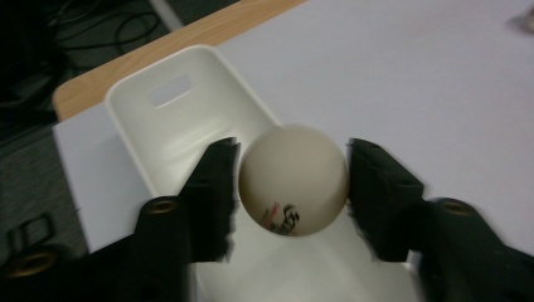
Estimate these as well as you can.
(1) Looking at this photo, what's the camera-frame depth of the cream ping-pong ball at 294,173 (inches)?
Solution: 3.5 inches
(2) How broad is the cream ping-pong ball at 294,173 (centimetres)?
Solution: 3.7 centimetres
